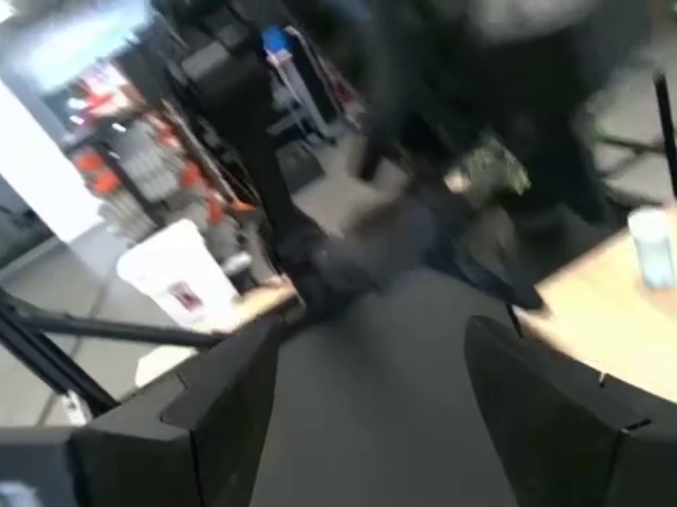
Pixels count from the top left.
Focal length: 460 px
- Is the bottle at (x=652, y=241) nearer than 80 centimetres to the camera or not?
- yes
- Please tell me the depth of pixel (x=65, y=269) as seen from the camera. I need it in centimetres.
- Depth: 450.9 centimetres.
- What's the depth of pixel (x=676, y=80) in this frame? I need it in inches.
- It's roughly 92.9 inches from the lens.
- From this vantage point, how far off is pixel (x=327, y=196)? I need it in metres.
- It's about 3.406 metres away.
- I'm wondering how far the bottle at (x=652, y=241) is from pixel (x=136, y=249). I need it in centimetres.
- That's roughly 244.3 centimetres.
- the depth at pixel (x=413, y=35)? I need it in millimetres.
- Approximately 182 millimetres.
